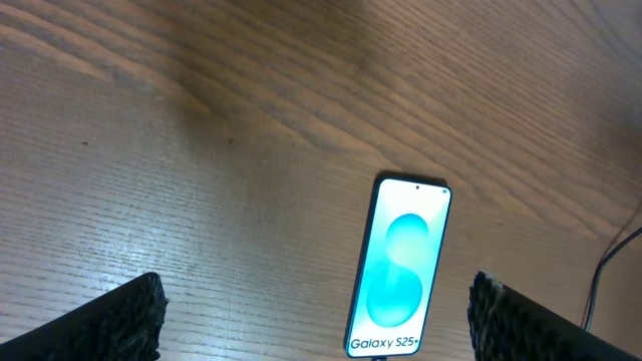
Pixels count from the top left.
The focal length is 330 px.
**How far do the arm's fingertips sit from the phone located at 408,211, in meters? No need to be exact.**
0.19 meters

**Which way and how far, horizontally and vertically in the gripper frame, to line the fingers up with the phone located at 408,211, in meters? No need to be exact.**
right: 0.07 meters, then down: 0.07 meters

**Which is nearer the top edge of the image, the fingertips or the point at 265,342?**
the fingertips

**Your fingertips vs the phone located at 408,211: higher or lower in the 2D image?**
lower

